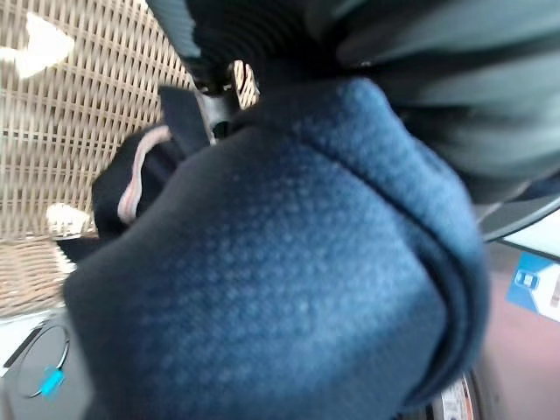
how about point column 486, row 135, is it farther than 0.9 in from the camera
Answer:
Yes
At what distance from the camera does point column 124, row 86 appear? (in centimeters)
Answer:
Approx. 23.5 cm
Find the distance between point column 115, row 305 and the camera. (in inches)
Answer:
Approx. 1.8 in
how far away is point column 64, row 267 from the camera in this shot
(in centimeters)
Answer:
Approx. 23.7 cm
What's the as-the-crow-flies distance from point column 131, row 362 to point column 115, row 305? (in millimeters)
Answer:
Approx. 9 mm
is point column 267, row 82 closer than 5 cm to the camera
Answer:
No
